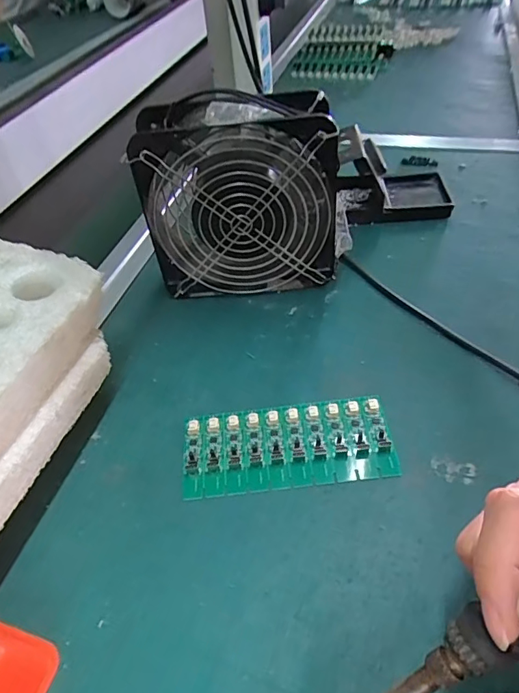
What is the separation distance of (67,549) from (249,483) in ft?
0.38

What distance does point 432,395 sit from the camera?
0.34 meters

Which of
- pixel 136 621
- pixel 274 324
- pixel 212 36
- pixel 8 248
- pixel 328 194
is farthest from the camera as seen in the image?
pixel 212 36

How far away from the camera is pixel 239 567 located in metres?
0.28

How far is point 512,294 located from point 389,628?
0.955 ft

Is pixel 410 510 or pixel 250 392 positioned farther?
pixel 250 392

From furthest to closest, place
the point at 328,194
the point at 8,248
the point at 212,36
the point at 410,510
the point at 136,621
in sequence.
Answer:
the point at 212,36, the point at 328,194, the point at 8,248, the point at 410,510, the point at 136,621

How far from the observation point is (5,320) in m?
0.28

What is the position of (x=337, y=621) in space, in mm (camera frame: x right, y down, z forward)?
(41, 145, 253)

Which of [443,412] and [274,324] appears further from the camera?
[274,324]

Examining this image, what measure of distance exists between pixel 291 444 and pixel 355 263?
19.8cm

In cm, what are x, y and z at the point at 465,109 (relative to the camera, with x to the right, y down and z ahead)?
(29.8, -34.2, 69.6)

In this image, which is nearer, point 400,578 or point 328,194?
point 400,578

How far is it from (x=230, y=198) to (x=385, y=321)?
159mm

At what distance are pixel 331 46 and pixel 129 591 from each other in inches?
36.16

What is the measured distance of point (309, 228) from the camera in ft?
1.27

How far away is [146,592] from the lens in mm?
270

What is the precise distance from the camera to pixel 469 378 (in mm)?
349

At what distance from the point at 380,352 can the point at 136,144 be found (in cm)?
23.5

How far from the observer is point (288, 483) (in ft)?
1.01

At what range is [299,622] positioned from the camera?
25.4cm

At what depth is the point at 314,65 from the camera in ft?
2.60

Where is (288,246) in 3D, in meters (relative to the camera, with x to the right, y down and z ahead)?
(0.024, -0.082, 0.397)
